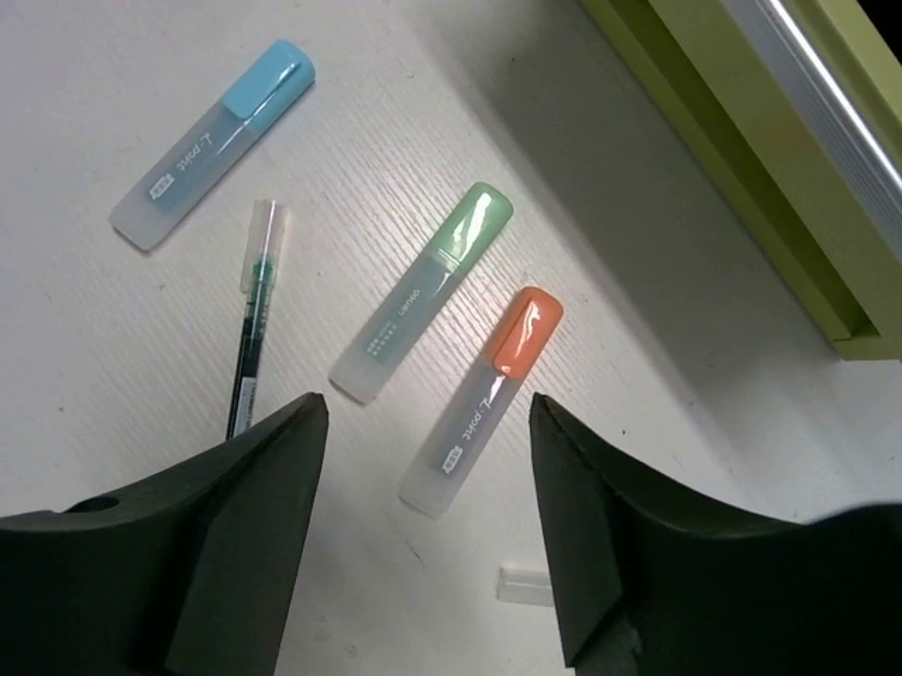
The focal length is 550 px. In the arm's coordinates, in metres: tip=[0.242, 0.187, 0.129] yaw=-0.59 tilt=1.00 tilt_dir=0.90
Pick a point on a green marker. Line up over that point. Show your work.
Green marker: pixel (484, 211)
Spot straight below the gripper: (407, 405)
Offset right in the picture: about 0.033 m
Offset up in the picture: about 0.091 m
Picture right, in the arm's axes = (cos(yaw), sin(yaw)) = (cos(-0.59), sin(-0.59)) = (0.831, -0.556)
Picture up, in the arm's axes = (-sin(yaw), cos(yaw)) = (0.556, 0.831)
Move = offset right * picture right + offset up * picture up = 0.033 * (0.831, -0.556) + 0.091 * (0.556, 0.831) = (0.078, 0.057) m
Target = tip + move = (0.242, 0.187) + (0.078, 0.057) = (0.320, 0.244) m
Distance to move = sqrt(0.078^2 + 0.057^2) = 0.097 m
Lined up before the move (within 0.02 m)? 0.097 >= 0.02, so no
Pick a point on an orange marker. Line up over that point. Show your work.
Orange marker: pixel (448, 454)
Spot straight below the gripper: (407, 405)
Offset right in the picture: about 0.019 m
Offset up in the picture: about -0.022 m
Picture right, in the arm's axes = (cos(yaw), sin(yaw)) = (cos(-0.59), sin(-0.59)) = (0.831, -0.556)
Picture up, in the arm's axes = (-sin(yaw), cos(yaw)) = (0.556, 0.831)
Move = offset right * picture right + offset up * picture up = 0.019 * (0.831, -0.556) + (-0.022) * (0.556, 0.831) = (0.004, -0.029) m
Target = tip + move = (0.242, 0.187) + (0.004, -0.029) = (0.246, 0.158) m
Distance to move = sqrt(0.004^2 + (-0.029)^2) = 0.029 m
Lined up before the move (within 0.02 m)? 0.029 >= 0.02, so no
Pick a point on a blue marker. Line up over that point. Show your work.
Blue marker: pixel (255, 102)
Spot straight below the gripper: (407, 405)
Offset right in the picture: about -0.072 m
Offset up in the picture: about 0.136 m
Picture right, in the arm's axes = (cos(yaw), sin(yaw)) = (cos(-0.59), sin(-0.59)) = (0.831, -0.556)
Picture up, in the arm's axes = (-sin(yaw), cos(yaw)) = (0.556, 0.831)
Move = offset right * picture right + offset up * picture up = -0.072 * (0.831, -0.556) + 0.136 * (0.556, 0.831) = (0.016, 0.153) m
Target = tip + move = (0.242, 0.187) + (0.016, 0.153) = (0.258, 0.340) m
Distance to move = sqrt(0.016^2 + 0.153^2) = 0.154 m
Lined up before the move (within 0.02 m)? 0.154 >= 0.02, so no
